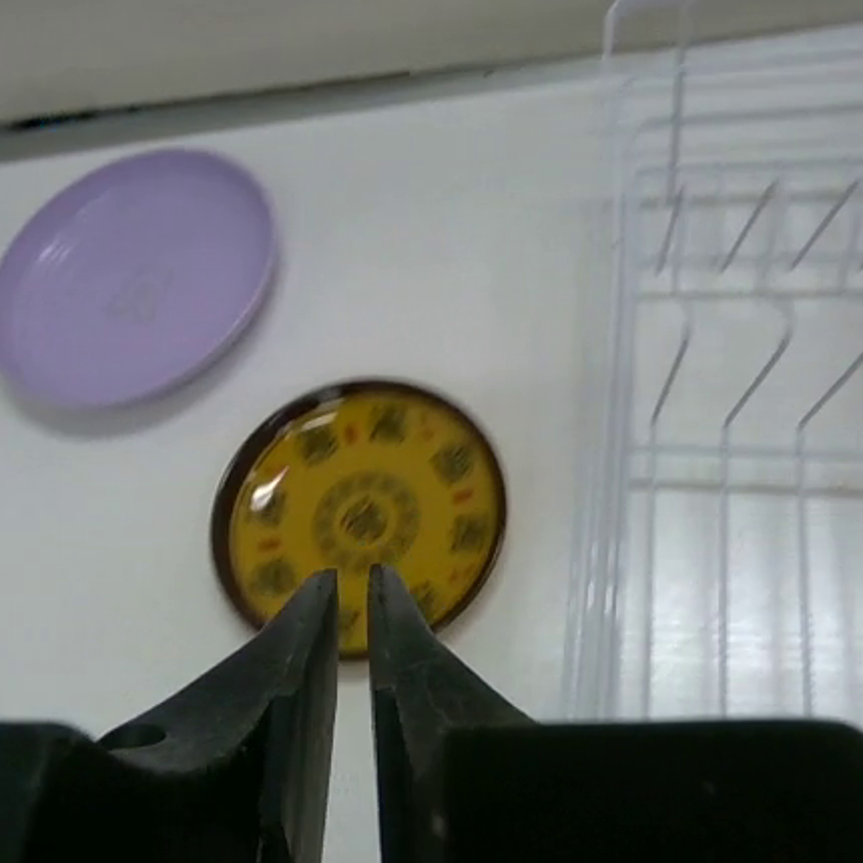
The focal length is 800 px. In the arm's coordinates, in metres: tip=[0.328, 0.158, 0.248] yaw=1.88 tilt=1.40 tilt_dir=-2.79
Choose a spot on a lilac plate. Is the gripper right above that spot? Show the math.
Lilac plate: pixel (139, 271)
Spot straight below the gripper: (509, 782)
Gap right in the picture: about -0.205 m
Gap up in the picture: about 0.318 m
Picture right, in the arm's axes = (cos(yaw), sin(yaw)) = (cos(1.88), sin(1.88)) = (-0.304, 0.953)
Picture up, in the arm's axes = (-sin(yaw), cos(yaw)) = (-0.953, -0.304)
Move = gap right * picture right + gap up * picture up = -0.205 * (-0.304, 0.953) + 0.318 * (-0.953, -0.304) = (-0.241, -0.292) m
Goal = tip + move = (0.328, 0.158) + (-0.241, -0.292) = (0.087, -0.134) m
Length of the move = sqrt((-0.241)^2 + (-0.292)^2) = 0.379 m
Lined up (within 0.02 m)? 0.379 >= 0.02, so no
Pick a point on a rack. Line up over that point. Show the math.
Rack: pixel (799, 550)
Spot straight below the gripper: (509, 782)
Gap right in the picture: about 0.135 m
Gap up in the picture: about 0.088 m
Picture right, in the arm's axes = (cos(yaw), sin(yaw)) = (cos(1.88), sin(1.88)) = (-0.304, 0.953)
Picture up, in the arm's axes = (-sin(yaw), cos(yaw)) = (-0.953, -0.304)
Move = gap right * picture right + gap up * picture up = 0.135 * (-0.304, 0.953) + 0.088 * (-0.953, -0.304) = (-0.125, 0.102) m
Goal = tip + move = (0.328, 0.158) + (-0.125, 0.102) = (0.203, 0.260) m
Length of the move = sqrt((-0.125)^2 + 0.102^2) = 0.161 m
Already lined up (within 0.02 m)? 0.161 >= 0.02, so no
